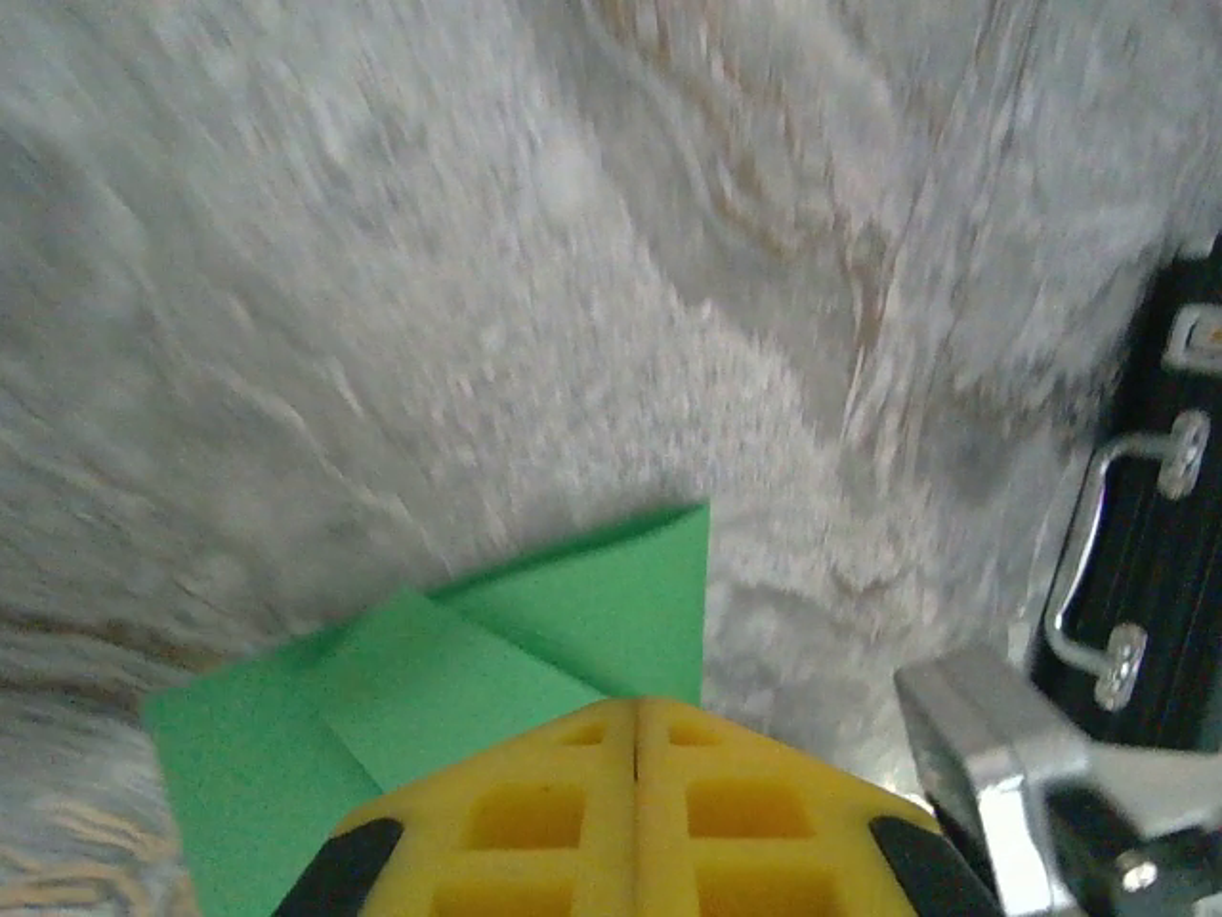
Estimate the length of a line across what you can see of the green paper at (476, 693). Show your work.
Real size: about 9.8 cm
Edge pixels: (178, 819), (704, 597)
Apparent size = sqrt((704 - 178)^2 + (819 - 597)^2) = 571 px
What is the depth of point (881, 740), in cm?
24.7
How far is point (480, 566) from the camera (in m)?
0.119
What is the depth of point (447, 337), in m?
0.106
